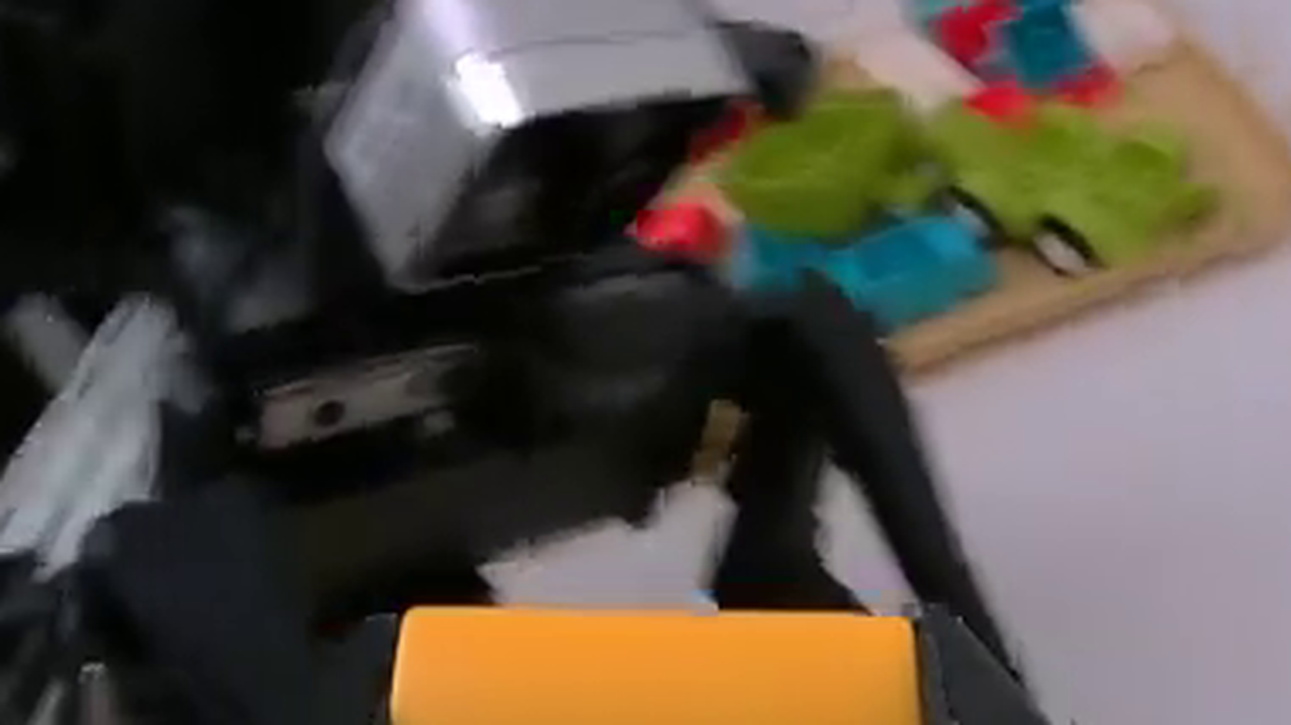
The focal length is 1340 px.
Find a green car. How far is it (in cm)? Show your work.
Position in the image: (1085, 191)
Edges: (957, 191), (1211, 191)
Apparent size = 1211 − 957 = 254 px
Actual size ≈ 8.7 cm
Distance from the camera = focal length × actual size ÷ apparent size = 1340 × 8.7 ÷ 254 = 45.9 cm
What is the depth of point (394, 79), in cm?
17.1
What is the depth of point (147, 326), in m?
0.749
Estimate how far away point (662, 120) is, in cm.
17.2
